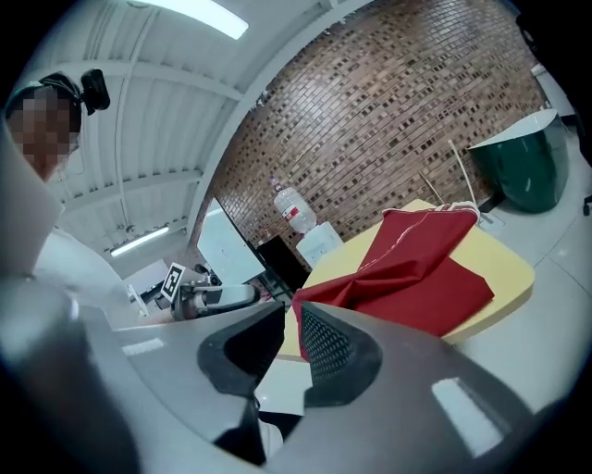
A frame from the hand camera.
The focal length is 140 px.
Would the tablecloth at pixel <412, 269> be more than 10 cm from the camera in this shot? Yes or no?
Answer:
yes
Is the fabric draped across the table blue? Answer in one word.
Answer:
No
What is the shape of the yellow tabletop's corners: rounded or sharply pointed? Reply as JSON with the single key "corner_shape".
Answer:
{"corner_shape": "rounded"}
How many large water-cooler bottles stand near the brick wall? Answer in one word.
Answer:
One
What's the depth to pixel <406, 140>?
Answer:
87 cm
